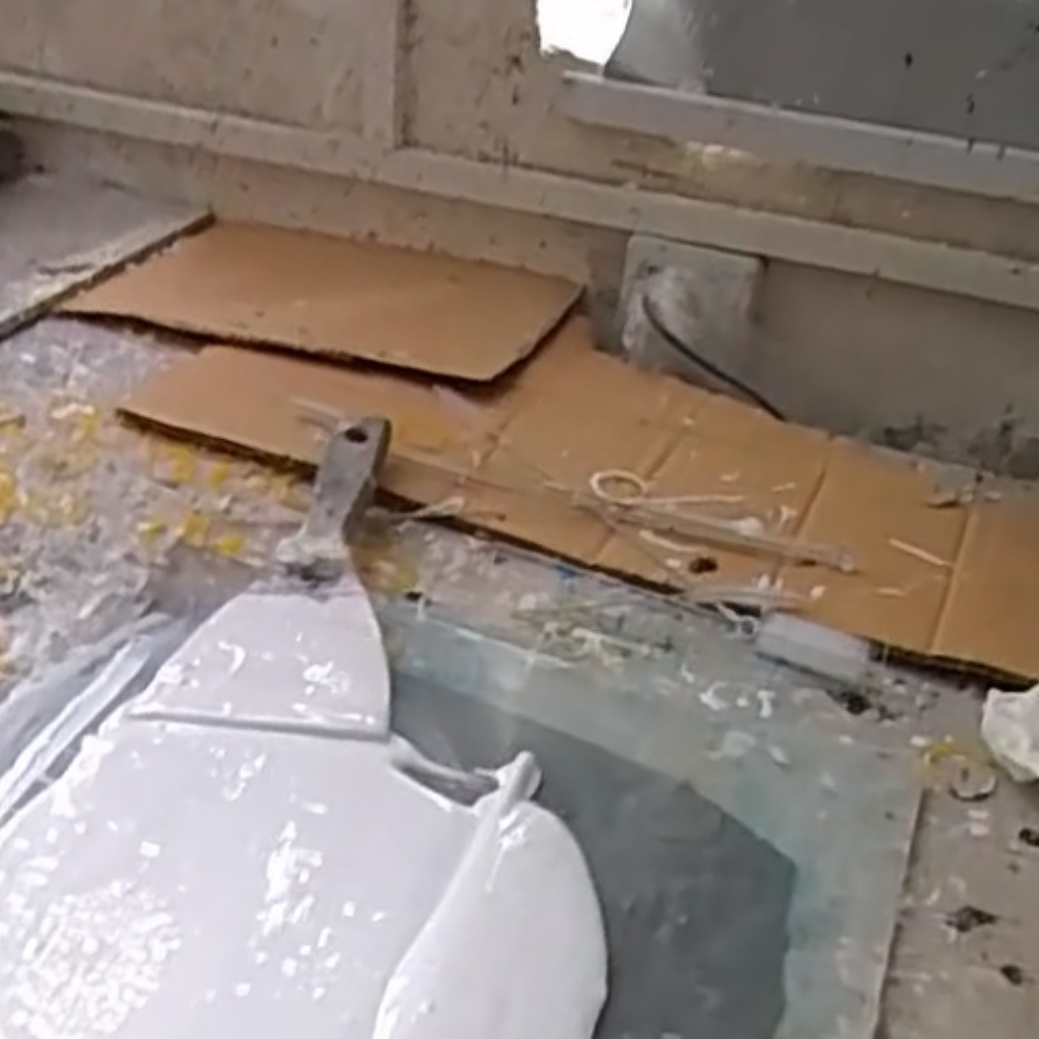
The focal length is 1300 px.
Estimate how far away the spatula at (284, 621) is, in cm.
57.7
